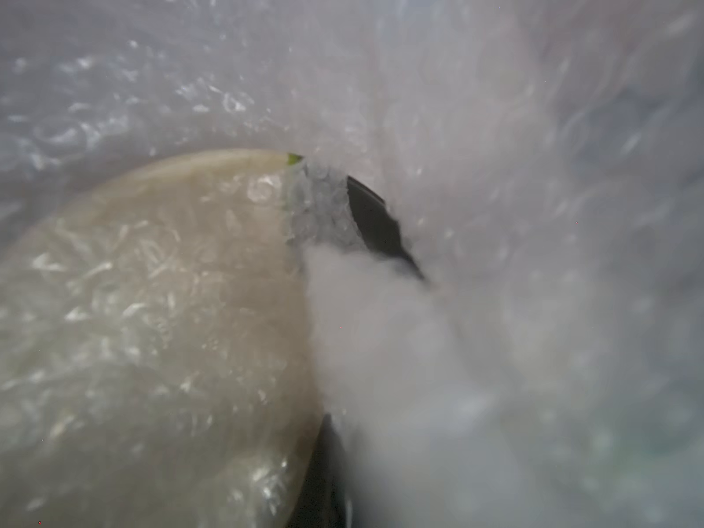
Measured from the camera, pixel 9,268 is 6.1 cm away.
Pixel 327,411 lies at a distance from pixel 9,268 of about 8.8 cm.
The estimated depth of pixel 165,145 from the camera is 8.2 cm.
The straight-line distance between pixel 165,145 and pixel 38,96 is 2.8 cm.
